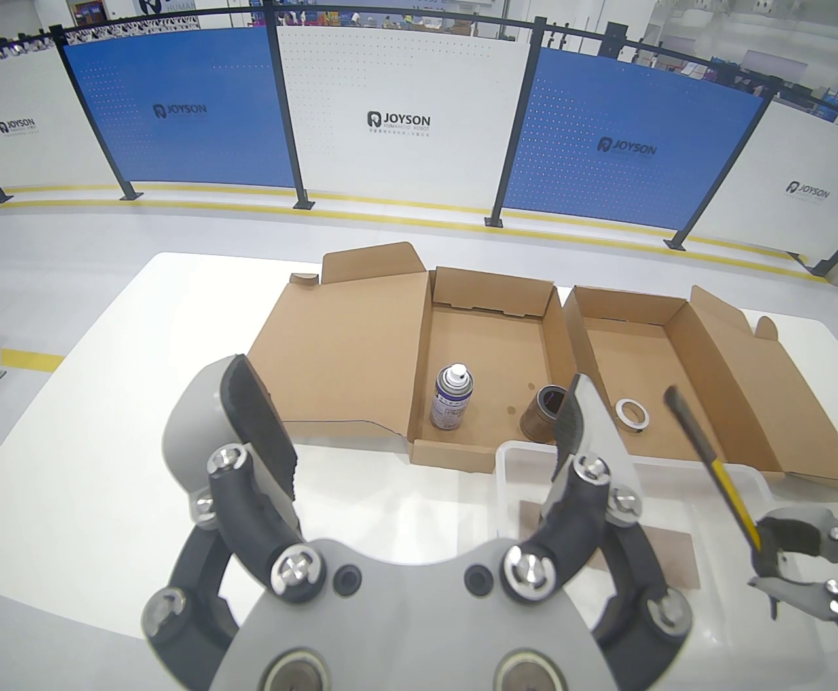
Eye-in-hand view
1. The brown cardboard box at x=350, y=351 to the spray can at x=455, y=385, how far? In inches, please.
about 6.8 in
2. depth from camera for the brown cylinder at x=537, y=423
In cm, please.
about 39.6 cm
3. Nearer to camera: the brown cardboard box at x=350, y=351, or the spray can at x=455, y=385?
the spray can
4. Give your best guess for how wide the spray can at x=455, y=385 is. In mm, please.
about 41 mm
